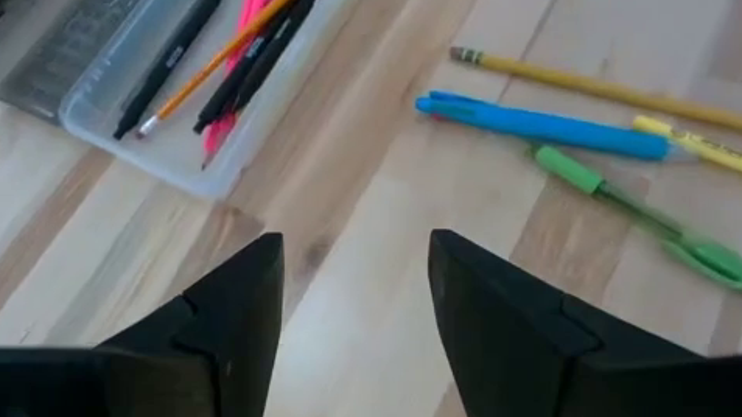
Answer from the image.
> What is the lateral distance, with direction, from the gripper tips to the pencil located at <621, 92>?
Roughly 16.5 cm to the right.
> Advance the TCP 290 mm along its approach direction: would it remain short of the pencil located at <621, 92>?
No
